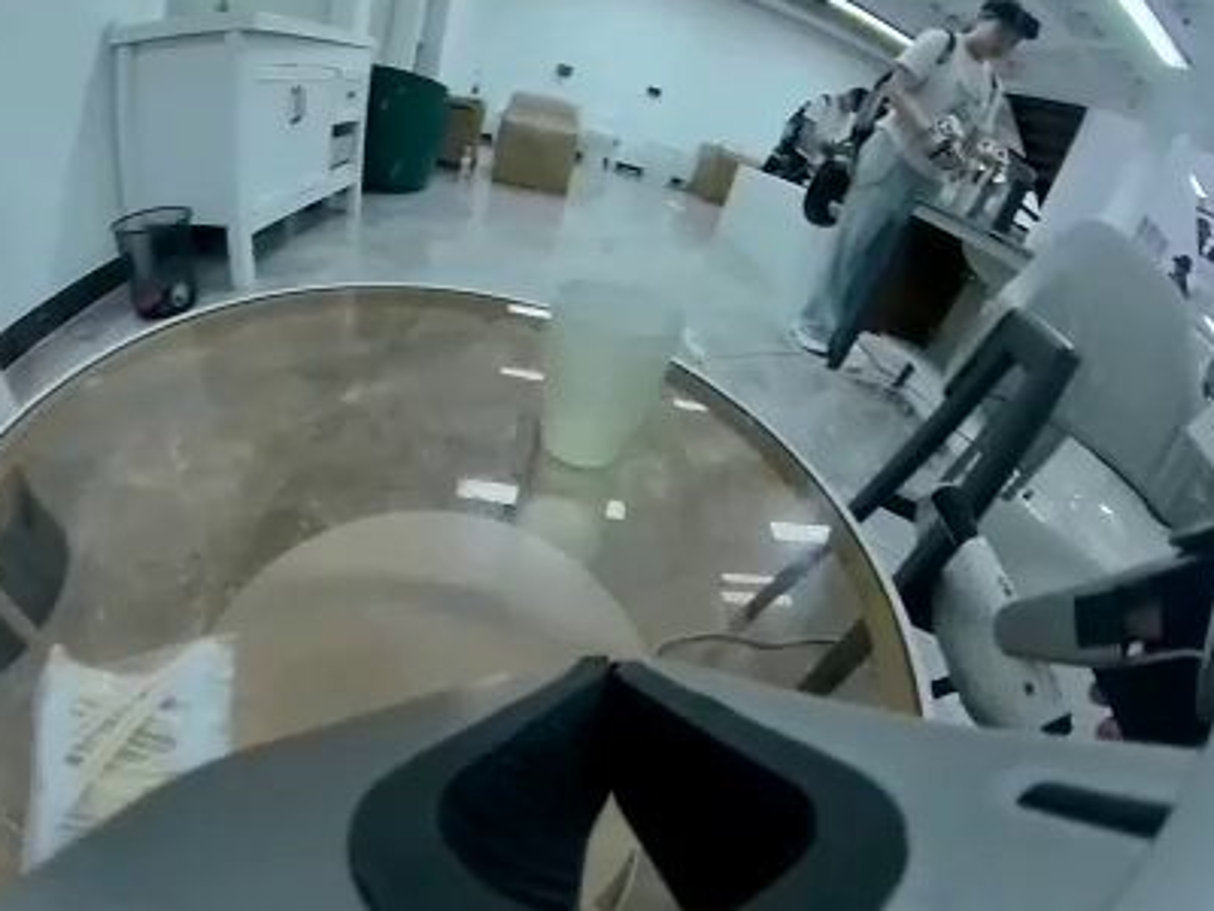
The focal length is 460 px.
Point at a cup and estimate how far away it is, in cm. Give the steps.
Pixel: (608, 368)
Endpoints: (544, 368), (664, 385)
Size in the image = √((664 - 544)² + (385 - 368)²) = 121 px
Physical size ≈ 6.9 cm
Distance = focal length · physical size / size in the image = 460 · 6.9 / 121 = 26.2 cm
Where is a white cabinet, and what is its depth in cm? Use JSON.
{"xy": [235, 129], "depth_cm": 88.5}
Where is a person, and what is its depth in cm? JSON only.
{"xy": [921, 174], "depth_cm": 136.1}
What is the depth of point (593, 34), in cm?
424.3
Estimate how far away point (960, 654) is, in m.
0.268
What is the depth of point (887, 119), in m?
1.424
